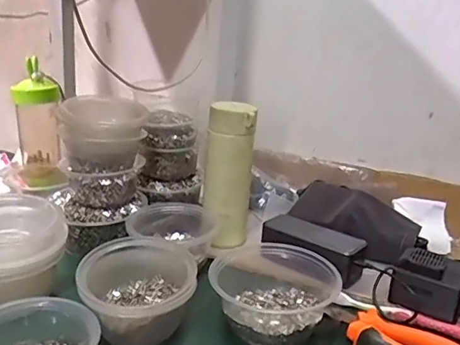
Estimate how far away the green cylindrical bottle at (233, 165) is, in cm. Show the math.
Edge pixels: (234, 101), (222, 249)
Physical span ≈ 20.3 cm
Span in pixels = √((234 - 222)² + (249 - 101)²) = 148 px
Focal length ≈ 490 px
Depth = focal length × physical span / span in pixels = 490 × 20.3 / 148 = 67.2 cm
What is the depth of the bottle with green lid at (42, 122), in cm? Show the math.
Edge pixels: (33, 55), (43, 187)
Physical span ≈ 22.4 cm
Span in pixels = √((43 - 33)² + (187 - 55)²) = 132 px
Depth = focal length × physical span / span in pixels = 490 × 22.4 / 132 = 83.2 cm
